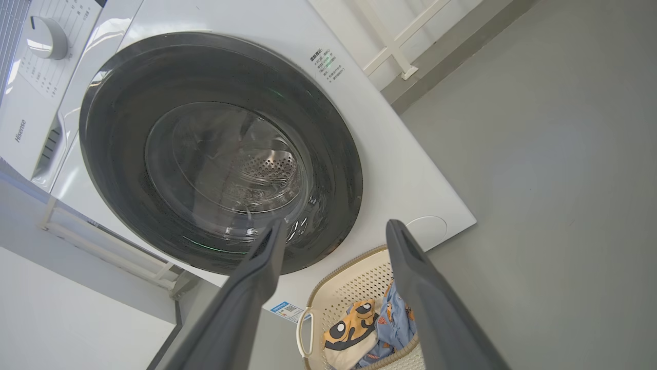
1. From the camera, how far is the control dial at <45, 37>? A rough figure will do. Reply in plain English.
From the lens, the control dial at <45, 37> is about 13 inches away.
2. need distance the control dial at <45, 37> to the spot at <303, 336>
A rough figure will do. Reply in plain English.
The estimated distance from the spot at <303, 336> to the control dial at <45, 37> is 26 inches.
3. What's the distance to the spot at <456, 222> from the camera position? A rough figure will do. Reply in plain English.
Along the camera's viewing axis, the spot at <456, 222> is 21 inches out.
4. Length of the straight line joining the spot at <469, 56> and the spot at <446, 118>? A rough figure will do. Reply in plain English.
The spot at <469, 56> and the spot at <446, 118> sit about 15 inches from each other.
5. What's the depth to the spot at <590, 78>? A rough figure will do. Reply in plain English.
Relative to the camera, the spot at <590, 78> sits at a depth of 23 inches.
6. Tell me which of the spot at <446, 118> and the spot at <446, 63> is more distant from the lens. Reply in plain English.
Looking at the spot at <446, 118> and the spot at <446, 63>, the one further back is the spot at <446, 63>.
